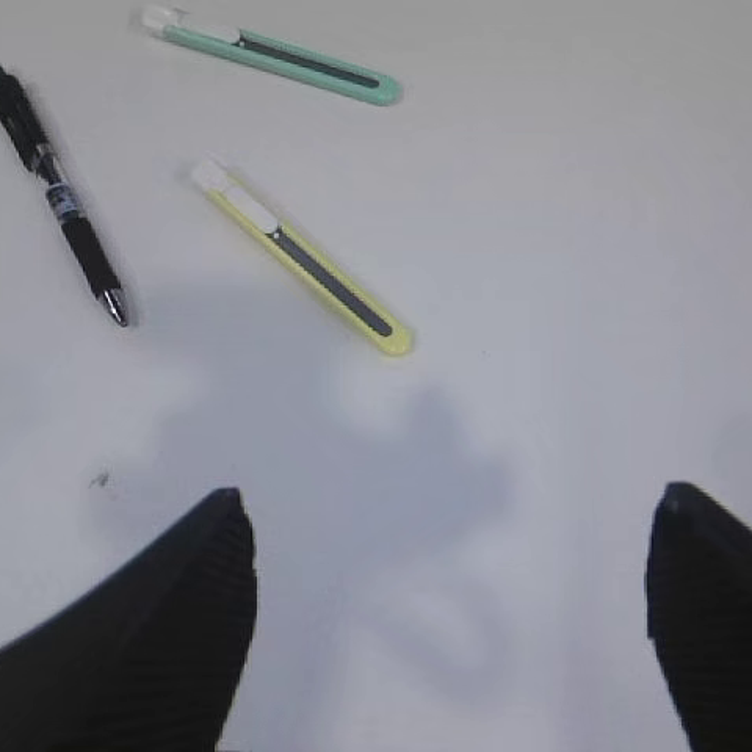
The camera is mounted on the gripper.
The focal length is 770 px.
forward reach from the jaw tips to the pen at x=8, y=101	27.5 cm
the pen at x=8, y=101 L-R distance from jaws	left by 19.6 cm
up/down move to align with the pen at x=8, y=101 (tool frame)	up by 2.9 cm
